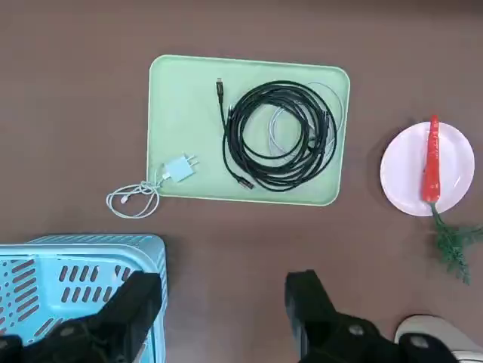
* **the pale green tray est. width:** 268 millimeters
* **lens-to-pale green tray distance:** 563 millimeters
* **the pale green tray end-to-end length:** 377 millimeters
